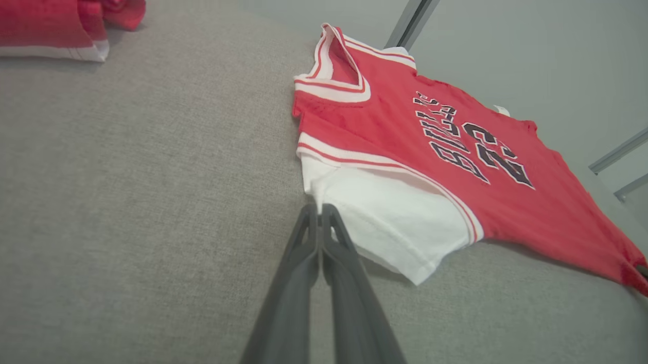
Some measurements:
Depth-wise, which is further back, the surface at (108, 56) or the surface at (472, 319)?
The surface at (108, 56).
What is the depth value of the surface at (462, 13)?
Roughly 64.5 cm.
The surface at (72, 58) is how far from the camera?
Roughly 17.0 cm.
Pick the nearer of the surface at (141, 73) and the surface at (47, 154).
The surface at (47, 154).
